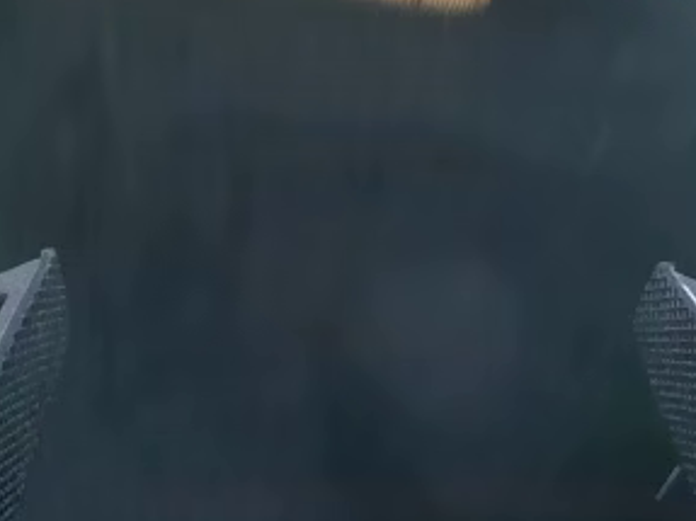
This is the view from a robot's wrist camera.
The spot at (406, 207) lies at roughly 0.321 m from the camera.
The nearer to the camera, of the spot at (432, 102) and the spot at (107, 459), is the spot at (107, 459).
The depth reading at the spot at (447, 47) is 0.383 m.
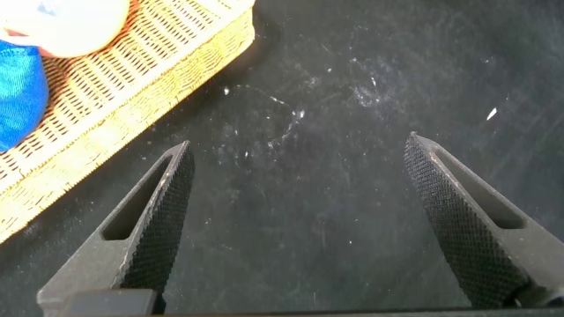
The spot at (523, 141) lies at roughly 0.337 m from the camera.
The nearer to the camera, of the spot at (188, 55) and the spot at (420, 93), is the spot at (188, 55).
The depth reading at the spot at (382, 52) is 0.357 m.
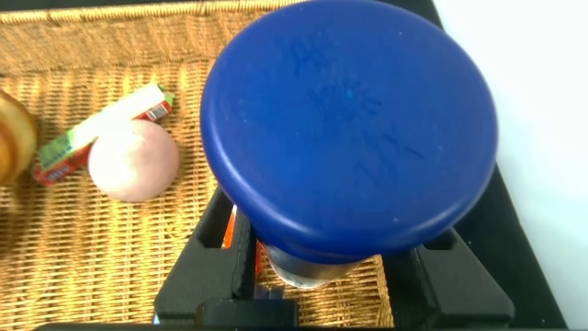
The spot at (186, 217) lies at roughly 0.263 m from the camera.
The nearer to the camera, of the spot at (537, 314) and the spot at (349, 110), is the spot at (349, 110).
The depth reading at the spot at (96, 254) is 0.247 m.
